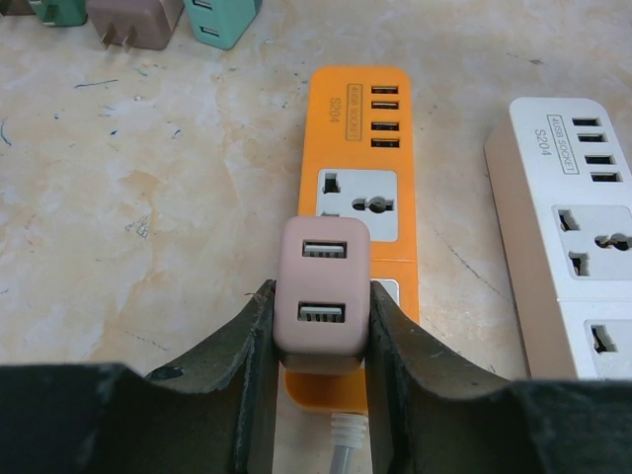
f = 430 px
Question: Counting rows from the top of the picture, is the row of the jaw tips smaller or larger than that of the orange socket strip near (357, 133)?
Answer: larger

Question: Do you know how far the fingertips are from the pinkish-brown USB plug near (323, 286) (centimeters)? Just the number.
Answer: 3.5

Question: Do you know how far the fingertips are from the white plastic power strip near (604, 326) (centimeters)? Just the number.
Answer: 10.6

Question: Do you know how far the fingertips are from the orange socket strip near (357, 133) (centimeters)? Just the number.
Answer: 8.1

